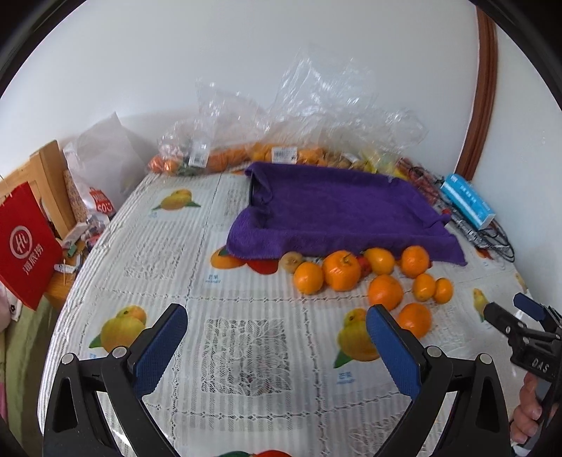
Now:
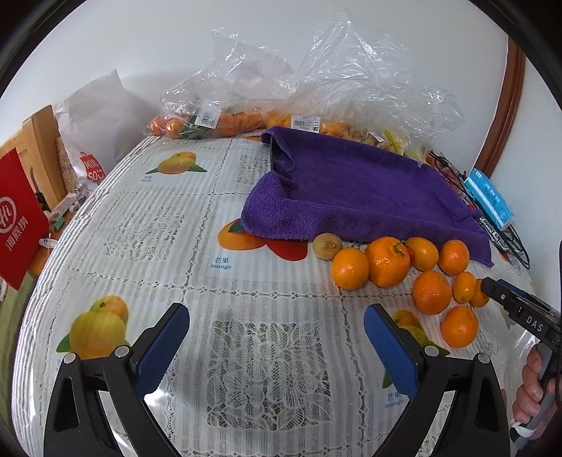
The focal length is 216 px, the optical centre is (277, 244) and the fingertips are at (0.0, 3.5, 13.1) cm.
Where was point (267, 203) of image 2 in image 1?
[244, 232]
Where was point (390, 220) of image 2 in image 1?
[346, 237]
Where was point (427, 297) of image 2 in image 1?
[379, 297]
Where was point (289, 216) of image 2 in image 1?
[261, 241]
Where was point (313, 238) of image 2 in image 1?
[281, 257]
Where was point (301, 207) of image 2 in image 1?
[269, 234]
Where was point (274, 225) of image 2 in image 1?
[251, 248]
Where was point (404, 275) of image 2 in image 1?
[358, 280]
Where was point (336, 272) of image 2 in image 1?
[297, 281]
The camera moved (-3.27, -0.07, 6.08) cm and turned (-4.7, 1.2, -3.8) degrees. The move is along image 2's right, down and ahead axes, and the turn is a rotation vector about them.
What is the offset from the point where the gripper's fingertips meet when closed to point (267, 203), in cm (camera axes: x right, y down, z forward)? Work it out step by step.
Match in image 1: (244, 232)
Lens distortion: small
Without the rotation = (244, 232) rotated by (4.7, -1.2, 3.8) degrees = (241, 212)
Parallax in x = 241 − 267 = -26 px
Pixels from centre = 241 − 277 = -36 px
Depth = (focal length × move right − pixels from centre × move ahead) / parallax = (216 × (-3.27) − (-36) × 6.08) / (-26) = (-706.32 − (-218.88)) / (-26) = -487.44 / (-26) = 18.7 cm
Right of the camera = (x − centre x) × depth / focal length = (267 − 277) × 18.7 / 216 = -0.9 cm
Down from the camera = (y − centre y) × depth / focal length = (203 − 244) × 18.7 / 216 = -3.5 cm
From the fingertips = (right, down, depth) − fingertips = (-0.9, -3.5, 18.7) − (0.0, 3.5, 13.1) = (-0.9, -7.0, 5.6) cm
Would the fingertips close on that exact spot? no
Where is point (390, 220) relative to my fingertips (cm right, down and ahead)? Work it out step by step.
Match in image 1: (346, 237)
Lens distortion: too large to triangulate
Depth by eye ≈ 18.7 cm
Right of the camera ≈ 10.9 cm
Down from the camera ≈ -2.2 cm
From the fingertips = (right, down, depth) − fingertips = (10.9, -2.2, 18.7) − (0.0, 3.5, 13.1) = (10.9, -5.7, 5.6) cm
Would the fingertips close on that exact spot? no
